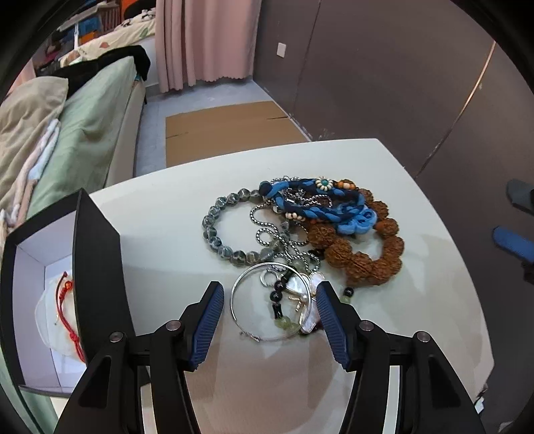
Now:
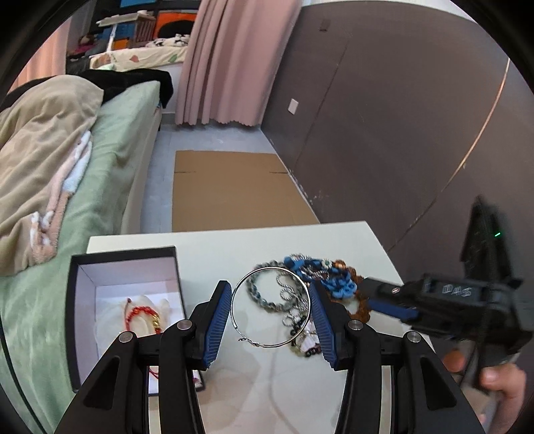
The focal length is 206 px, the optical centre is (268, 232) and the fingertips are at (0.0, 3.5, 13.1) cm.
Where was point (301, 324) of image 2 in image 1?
[288, 282]
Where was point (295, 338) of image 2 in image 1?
[280, 305]
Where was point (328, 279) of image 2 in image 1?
[330, 207]
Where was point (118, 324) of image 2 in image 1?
[53, 303]
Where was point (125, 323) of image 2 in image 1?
[59, 301]
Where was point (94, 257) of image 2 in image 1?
[25, 229]
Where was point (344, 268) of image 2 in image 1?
[354, 189]
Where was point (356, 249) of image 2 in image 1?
[370, 168]
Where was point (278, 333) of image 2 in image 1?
[254, 298]
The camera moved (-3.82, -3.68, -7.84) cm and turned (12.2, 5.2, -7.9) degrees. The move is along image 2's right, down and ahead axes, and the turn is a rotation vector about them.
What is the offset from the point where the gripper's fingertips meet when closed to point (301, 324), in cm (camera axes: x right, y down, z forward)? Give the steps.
Match in image 1: (288, 282)
Lens distortion: small
Corrected for the turn = (288, 282) rotated by (-12.2, -5.2, 7.9) degrees = (259, 333)
Parallax in x = 259 - 301 = -42 px
Pixels from centre = 259 - 268 = -9 px
Depth = (focal length · move right - pixels from centre · move ahead) / parallax = (206 · (-3.82) - (-9) · (-7.84)) / (-42) = (-786.92 - 70.56) / (-42) = -857.48 / (-42) = 20.4 cm
Right of the camera ≈ 3.5 cm
Down from the camera ≈ 9.9 cm
Offset = (right, down, depth) - fingertips = (3.5, 9.9, 20.4) - (0.0, 3.5, 13.1) = (3.5, 6.4, 7.3) cm
Between the fingers? no
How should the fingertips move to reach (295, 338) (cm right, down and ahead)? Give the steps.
Match in image 1: (280, 305)
Lens distortion: large, but it has little effect on this depth
Corrected for the turn = (280, 305) rotated by (-12.2, -5.2, 7.9) degrees = (247, 359)
Parallax in x = 247 - 295 = -48 px
Pixels from centre = 247 - 268 = -21 px
Depth = (focal length · move right - pixels from centre · move ahead) / parallax = (206 · (-3.82) - (-21) · (-7.84)) / (-48) = (-786.92 - 164.64) / (-48) = -951.56 / (-48) = 19.8 cm
Right of the camera ≈ 2.9 cm
Down from the camera ≈ 11.4 cm
Offset = (right, down, depth) - fingertips = (2.9, 11.4, 19.8) - (0.0, 3.5, 13.1) = (2.9, 7.9, 6.7) cm
Between the fingers? no
